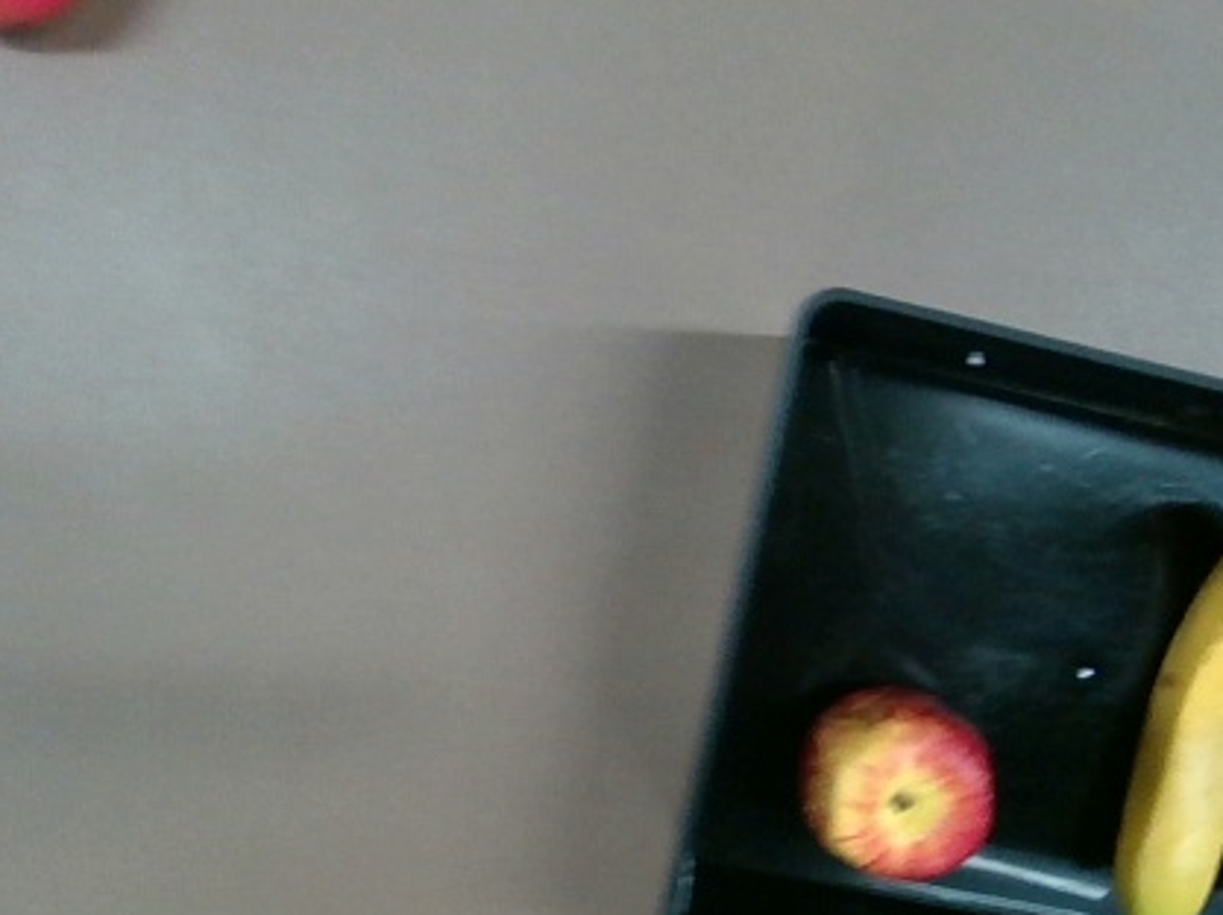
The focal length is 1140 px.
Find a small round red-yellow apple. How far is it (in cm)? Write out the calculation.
Pixel: (895, 766)
Edges: (897, 687), (897, 878)
Apparent size = 878 - 687 = 191 px
Physical size ≈ 7.1 cm
Distance = focal length × physical size / apparent size = 1140 × 7.1 / 191 = 42.4 cm
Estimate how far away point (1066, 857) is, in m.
0.497
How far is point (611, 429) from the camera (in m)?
0.451
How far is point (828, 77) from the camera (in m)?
0.428
